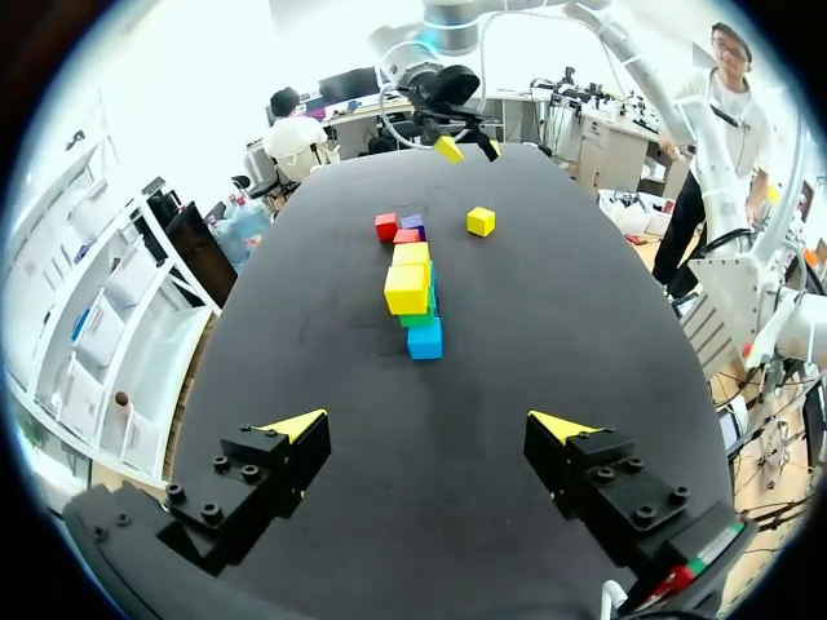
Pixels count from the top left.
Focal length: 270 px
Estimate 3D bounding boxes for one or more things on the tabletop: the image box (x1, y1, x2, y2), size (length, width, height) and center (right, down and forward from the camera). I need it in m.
1. blue cube: [407, 318, 443, 360], [0.032, 0.024, 0.032], [0.012, 0.032, 0.262] m

